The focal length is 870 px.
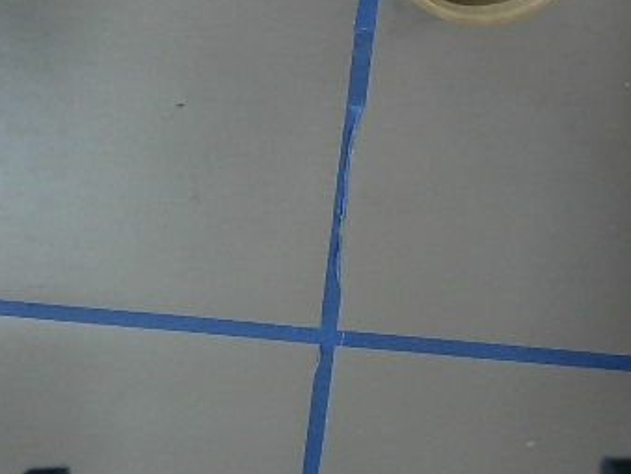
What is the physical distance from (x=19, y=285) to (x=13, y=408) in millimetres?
80

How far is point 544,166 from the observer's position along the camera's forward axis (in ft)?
1.524

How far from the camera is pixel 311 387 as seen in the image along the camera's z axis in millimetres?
511

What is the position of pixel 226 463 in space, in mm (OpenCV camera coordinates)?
(-54, 136, 529)

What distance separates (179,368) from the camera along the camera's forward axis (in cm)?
50.6

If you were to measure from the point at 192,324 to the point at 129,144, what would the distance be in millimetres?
111

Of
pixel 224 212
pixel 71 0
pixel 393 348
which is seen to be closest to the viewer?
pixel 71 0

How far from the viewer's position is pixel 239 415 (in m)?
0.517

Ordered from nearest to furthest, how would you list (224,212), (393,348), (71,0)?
(71,0) < (224,212) < (393,348)

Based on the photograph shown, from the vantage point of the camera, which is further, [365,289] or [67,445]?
[67,445]

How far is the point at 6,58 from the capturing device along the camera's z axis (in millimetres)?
438

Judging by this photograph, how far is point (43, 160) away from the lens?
0.459 m

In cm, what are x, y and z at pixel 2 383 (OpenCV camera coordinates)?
(-18.4, 8.6, 50.8)

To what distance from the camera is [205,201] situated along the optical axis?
46.9 cm

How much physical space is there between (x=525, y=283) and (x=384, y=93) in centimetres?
13.4

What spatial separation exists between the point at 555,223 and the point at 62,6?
28.5cm

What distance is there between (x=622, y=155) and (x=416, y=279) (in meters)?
0.127

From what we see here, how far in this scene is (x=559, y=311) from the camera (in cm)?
49.6

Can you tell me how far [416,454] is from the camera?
1.733 ft

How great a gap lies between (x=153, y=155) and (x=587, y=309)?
254mm

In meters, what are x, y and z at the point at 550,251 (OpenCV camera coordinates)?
(0.128, 0.008, 0.483)

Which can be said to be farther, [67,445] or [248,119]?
[67,445]
